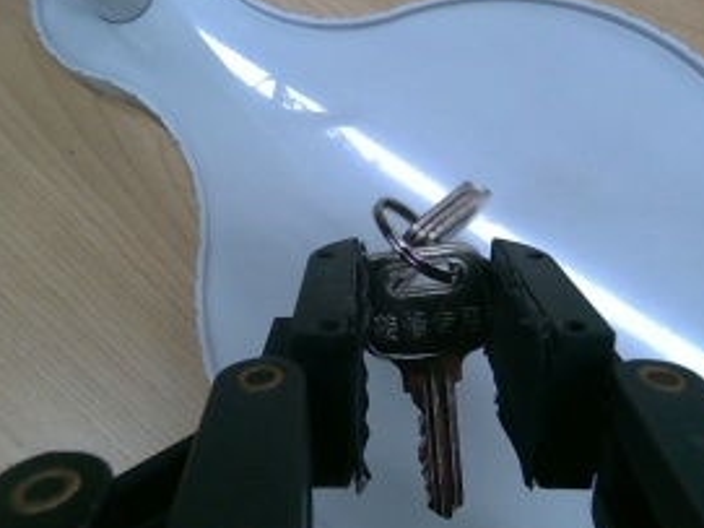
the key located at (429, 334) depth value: 10.7 cm.
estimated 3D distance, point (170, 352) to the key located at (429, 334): 10.2 cm.
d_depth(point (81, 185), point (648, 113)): 3.4 cm.
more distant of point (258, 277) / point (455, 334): Point (258, 277).
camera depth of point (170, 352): 17.9 cm.
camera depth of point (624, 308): 15.2 cm.
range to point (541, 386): 7.6 cm.
